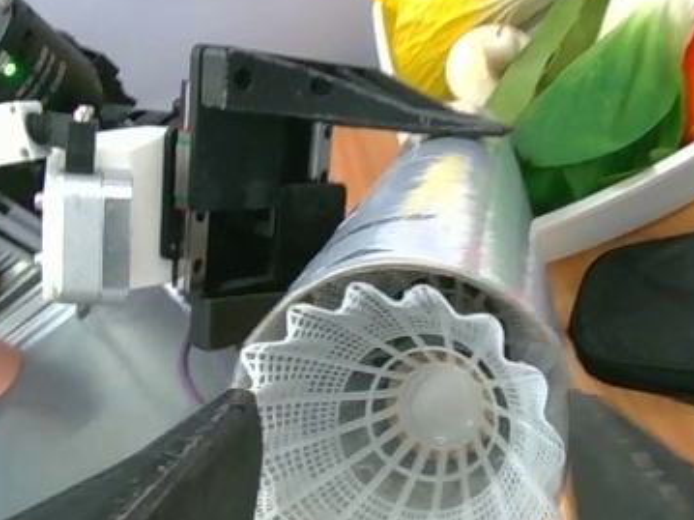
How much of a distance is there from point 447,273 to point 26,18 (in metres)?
0.244

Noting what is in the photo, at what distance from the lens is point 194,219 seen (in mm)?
319

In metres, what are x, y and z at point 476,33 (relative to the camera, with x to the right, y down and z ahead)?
(0.106, -0.181, 0.668)

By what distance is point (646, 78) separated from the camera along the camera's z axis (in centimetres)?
51.5

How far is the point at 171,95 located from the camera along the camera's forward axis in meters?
0.828

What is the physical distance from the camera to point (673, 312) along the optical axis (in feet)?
1.648

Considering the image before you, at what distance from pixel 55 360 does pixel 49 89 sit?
0.601m

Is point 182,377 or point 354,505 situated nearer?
point 354,505

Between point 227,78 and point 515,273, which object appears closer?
point 515,273

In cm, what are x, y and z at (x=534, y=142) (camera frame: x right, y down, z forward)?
(11.9, -7.4, 51.9)

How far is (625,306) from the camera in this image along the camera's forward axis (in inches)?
20.56

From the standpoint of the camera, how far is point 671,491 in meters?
0.090

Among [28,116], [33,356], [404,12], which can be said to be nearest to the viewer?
[28,116]

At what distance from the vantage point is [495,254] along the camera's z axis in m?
0.177

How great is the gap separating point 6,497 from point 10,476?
0.070 feet

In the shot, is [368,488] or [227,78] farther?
[227,78]

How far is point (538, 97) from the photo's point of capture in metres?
0.547

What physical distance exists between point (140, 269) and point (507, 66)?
0.428 m

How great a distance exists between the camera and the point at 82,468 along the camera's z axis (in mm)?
776

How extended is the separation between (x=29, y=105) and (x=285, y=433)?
0.548ft

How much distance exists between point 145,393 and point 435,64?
0.393m

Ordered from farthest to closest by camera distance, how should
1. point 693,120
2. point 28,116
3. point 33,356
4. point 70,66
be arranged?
1. point 33,356
2. point 693,120
3. point 70,66
4. point 28,116

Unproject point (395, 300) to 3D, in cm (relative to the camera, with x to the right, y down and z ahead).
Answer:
(0.9, 0.8, 15.2)
